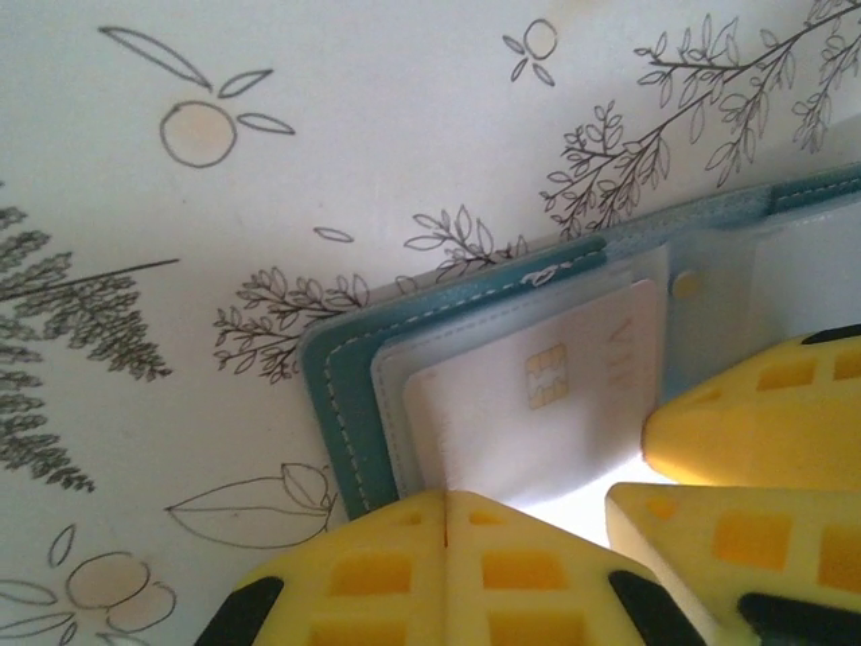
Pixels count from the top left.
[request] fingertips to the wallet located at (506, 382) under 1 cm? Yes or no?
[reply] No
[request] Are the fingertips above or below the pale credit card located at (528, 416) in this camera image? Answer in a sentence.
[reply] The fingertips appear below the pale credit card located at (528, 416) in the camera image.
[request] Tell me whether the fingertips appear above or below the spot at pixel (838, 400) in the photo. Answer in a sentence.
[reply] The fingertips appear below the spot at pixel (838, 400) in the photo.
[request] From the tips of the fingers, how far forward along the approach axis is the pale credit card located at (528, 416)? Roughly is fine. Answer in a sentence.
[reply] Only counting the approach direction, the pale credit card located at (528, 416) is forward of the fingertip plane by 1 cm.
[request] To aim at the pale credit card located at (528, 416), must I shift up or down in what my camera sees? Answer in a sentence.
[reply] In the camera picture, the jaws need to travel toward the pale credit card located at (528, 416) by going up.
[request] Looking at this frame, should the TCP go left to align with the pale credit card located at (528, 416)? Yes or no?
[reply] No
